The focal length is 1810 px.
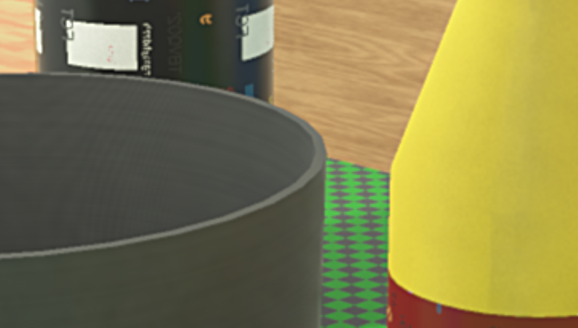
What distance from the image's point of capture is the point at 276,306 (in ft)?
1.55

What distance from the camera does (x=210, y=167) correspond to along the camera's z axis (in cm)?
58.9

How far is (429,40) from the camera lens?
6.183 feet

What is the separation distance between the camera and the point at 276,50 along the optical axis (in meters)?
2.04

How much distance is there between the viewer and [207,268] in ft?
1.47

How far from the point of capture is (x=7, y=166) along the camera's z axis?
614mm

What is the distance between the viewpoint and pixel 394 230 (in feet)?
1.33

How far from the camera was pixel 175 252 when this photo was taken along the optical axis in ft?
1.44
